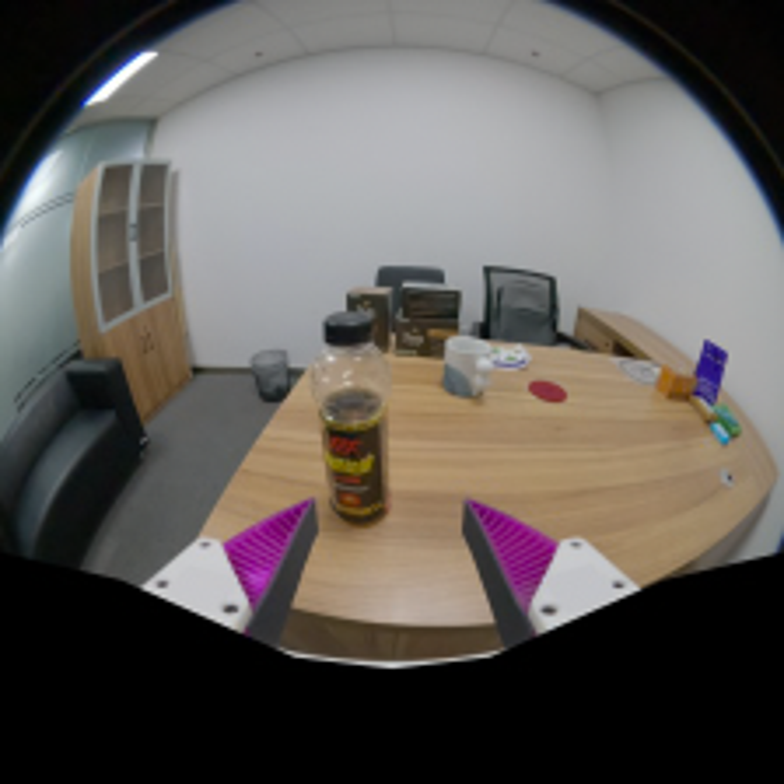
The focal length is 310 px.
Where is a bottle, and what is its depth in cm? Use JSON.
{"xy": [348, 376], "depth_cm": 23.6}
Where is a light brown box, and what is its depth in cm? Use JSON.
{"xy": [372, 299], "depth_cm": 68.3}
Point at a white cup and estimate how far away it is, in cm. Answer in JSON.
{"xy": [467, 362], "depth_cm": 54.3}
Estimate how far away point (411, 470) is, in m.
0.406
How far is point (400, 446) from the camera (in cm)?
45.1
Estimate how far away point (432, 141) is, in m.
1.365
